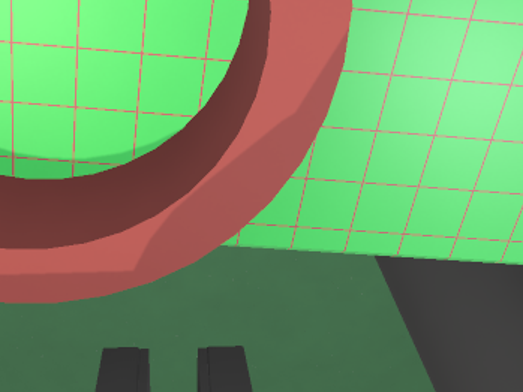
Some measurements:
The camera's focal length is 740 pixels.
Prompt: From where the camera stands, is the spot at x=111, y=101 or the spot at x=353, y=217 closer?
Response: spot at x=111, y=101

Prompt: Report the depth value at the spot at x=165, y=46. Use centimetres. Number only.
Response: 13.2

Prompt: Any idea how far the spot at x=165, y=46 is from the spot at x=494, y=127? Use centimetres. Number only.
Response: 6.6

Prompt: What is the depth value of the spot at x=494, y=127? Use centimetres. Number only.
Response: 15.0

